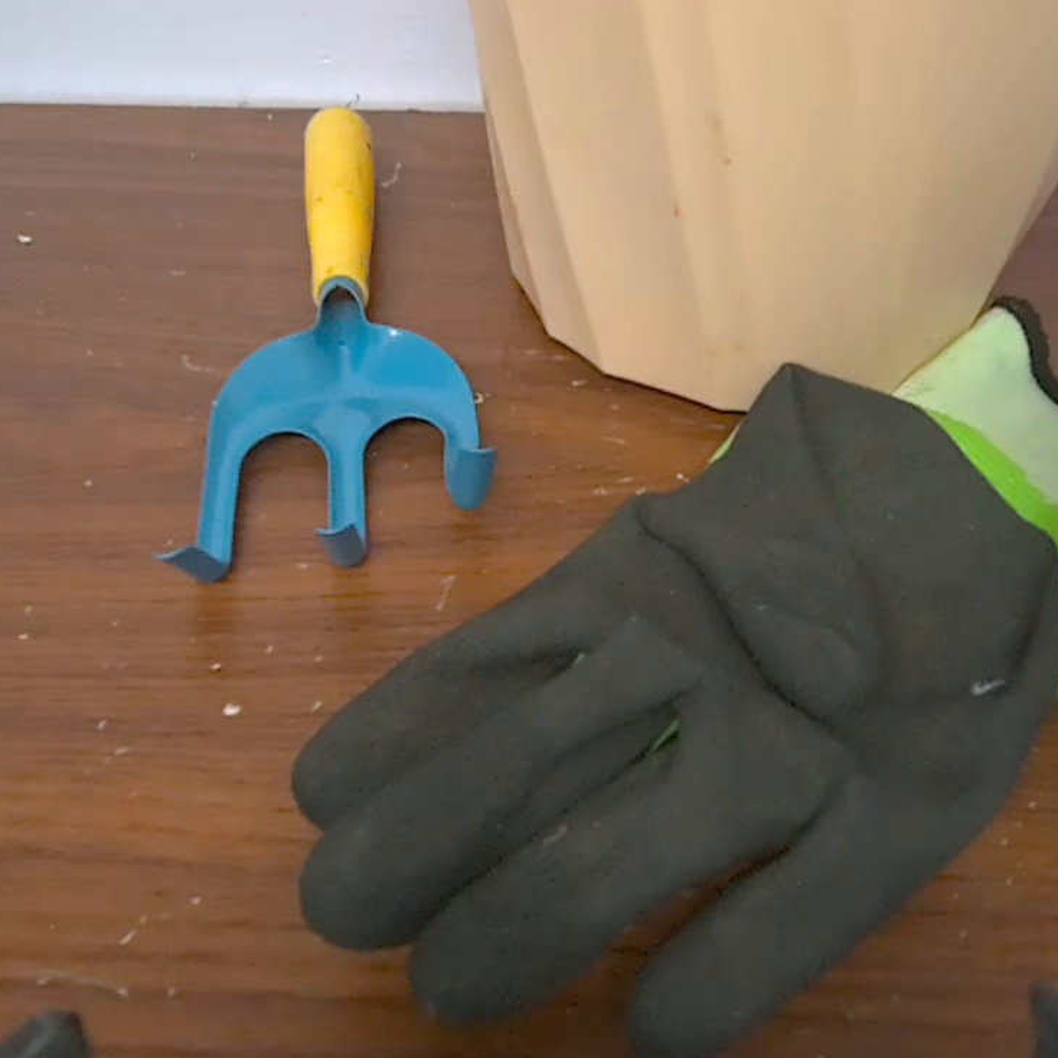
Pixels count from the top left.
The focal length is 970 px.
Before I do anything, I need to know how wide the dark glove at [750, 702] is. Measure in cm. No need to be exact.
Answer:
9 cm.
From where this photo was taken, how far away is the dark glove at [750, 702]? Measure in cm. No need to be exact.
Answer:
20 cm.
